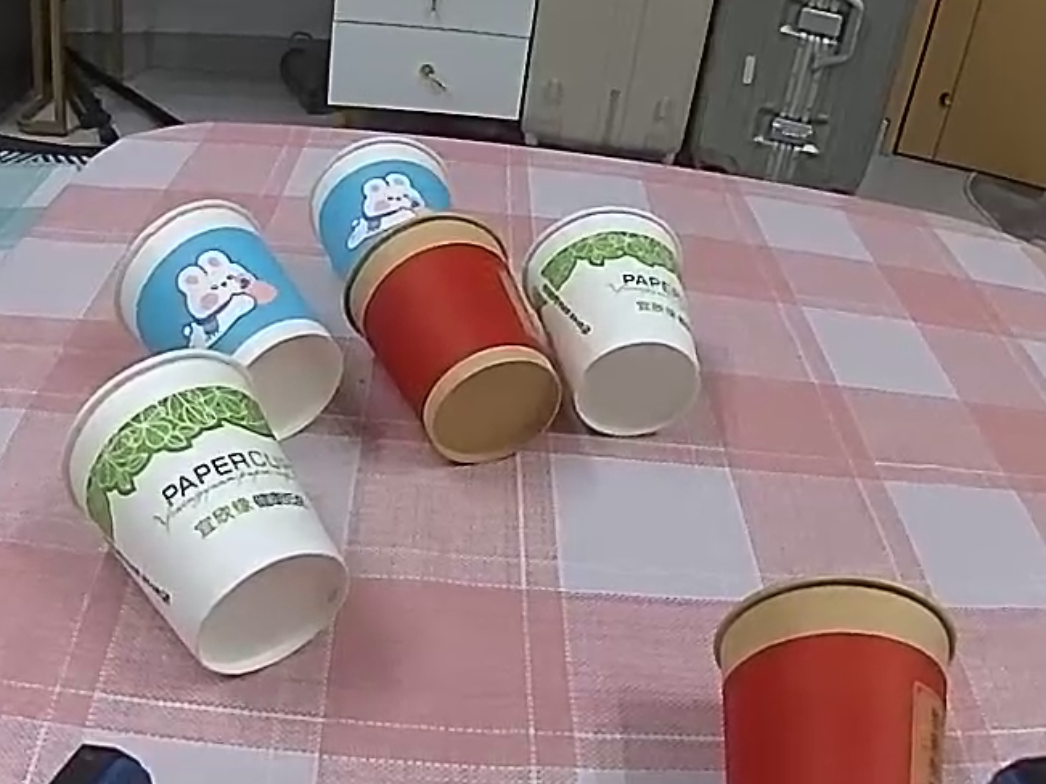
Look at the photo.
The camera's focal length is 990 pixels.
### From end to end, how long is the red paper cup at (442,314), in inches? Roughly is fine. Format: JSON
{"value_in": 4}

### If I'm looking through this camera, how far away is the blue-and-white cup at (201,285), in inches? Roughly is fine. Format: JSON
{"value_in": 14}

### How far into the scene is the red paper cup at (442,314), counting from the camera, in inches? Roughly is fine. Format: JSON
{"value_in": 15}

